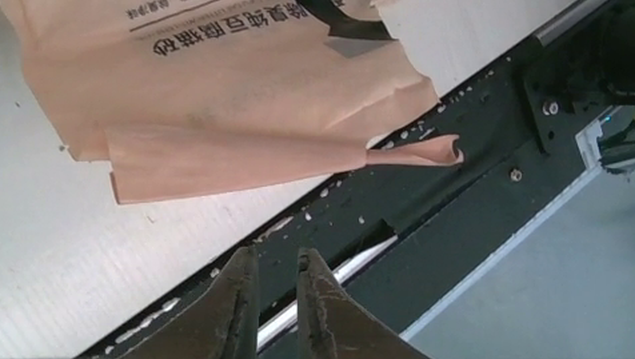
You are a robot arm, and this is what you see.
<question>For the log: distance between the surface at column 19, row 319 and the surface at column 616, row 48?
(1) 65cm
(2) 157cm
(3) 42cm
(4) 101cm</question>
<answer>3</answer>
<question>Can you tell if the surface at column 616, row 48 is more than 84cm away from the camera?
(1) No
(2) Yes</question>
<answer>1</answer>
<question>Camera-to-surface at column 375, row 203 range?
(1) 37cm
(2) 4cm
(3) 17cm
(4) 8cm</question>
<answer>1</answer>
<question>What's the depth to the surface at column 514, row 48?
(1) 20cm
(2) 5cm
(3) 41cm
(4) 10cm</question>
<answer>3</answer>
